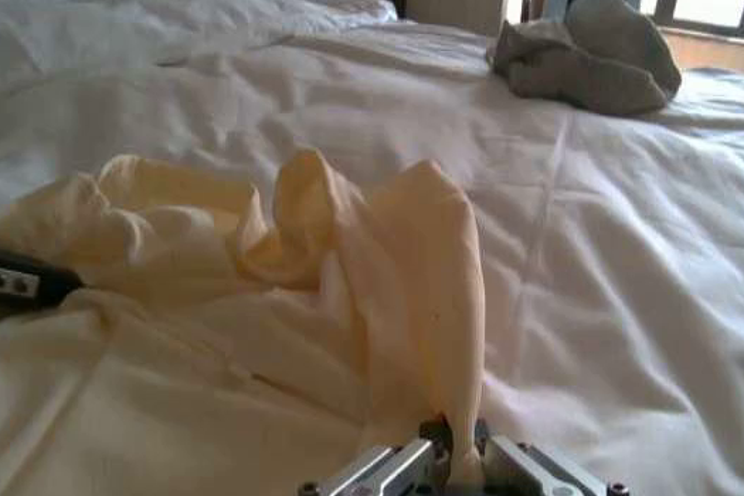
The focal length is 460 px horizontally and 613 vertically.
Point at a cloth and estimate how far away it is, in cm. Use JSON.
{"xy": [580, 74], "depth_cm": 76.3}
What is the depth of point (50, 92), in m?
0.54
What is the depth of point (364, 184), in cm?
44.0
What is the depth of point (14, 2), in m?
0.62
